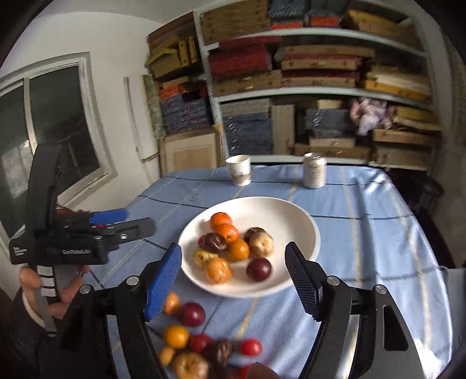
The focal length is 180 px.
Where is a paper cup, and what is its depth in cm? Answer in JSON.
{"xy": [239, 170], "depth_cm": 53.2}
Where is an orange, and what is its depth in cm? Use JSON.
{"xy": [239, 250], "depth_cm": 28.0}
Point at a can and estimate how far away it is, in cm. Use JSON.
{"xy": [314, 170], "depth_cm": 44.2}
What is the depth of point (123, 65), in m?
1.020
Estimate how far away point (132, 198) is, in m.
1.391
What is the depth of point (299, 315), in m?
0.198
